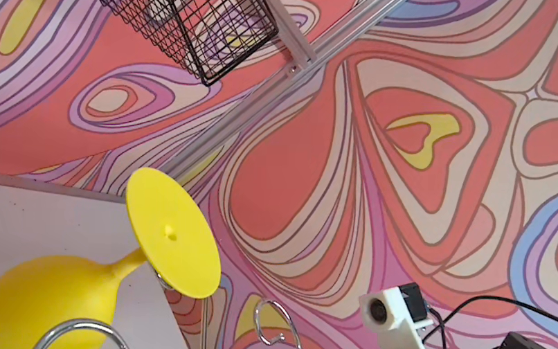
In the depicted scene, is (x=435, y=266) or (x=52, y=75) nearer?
(x=52, y=75)

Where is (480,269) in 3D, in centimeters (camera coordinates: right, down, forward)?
(29.7, 14.0, 75.5)

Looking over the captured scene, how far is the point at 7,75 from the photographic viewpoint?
555 millimetres

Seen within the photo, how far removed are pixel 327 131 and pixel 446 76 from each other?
0.20 meters

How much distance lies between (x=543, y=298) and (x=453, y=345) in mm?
136

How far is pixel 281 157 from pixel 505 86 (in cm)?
36.6

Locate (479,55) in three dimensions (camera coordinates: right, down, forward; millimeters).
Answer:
(303, -168, 811)

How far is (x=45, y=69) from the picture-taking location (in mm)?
585

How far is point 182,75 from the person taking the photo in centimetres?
76.1

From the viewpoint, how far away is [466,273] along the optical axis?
0.76m

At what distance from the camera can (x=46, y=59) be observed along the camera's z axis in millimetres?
577

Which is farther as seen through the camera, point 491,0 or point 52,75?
point 491,0

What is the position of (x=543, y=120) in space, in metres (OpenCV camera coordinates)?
(0.376, -0.068, 0.764)

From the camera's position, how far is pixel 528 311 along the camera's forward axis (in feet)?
2.38

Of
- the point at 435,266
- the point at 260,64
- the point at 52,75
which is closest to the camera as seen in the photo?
the point at 52,75

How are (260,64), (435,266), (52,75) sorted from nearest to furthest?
(52,75) < (435,266) < (260,64)

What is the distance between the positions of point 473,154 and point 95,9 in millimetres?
590

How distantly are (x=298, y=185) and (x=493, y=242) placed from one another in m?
0.32

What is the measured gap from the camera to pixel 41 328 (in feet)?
0.82

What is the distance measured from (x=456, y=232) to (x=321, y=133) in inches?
10.69

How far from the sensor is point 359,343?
2.603ft

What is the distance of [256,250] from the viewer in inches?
34.83
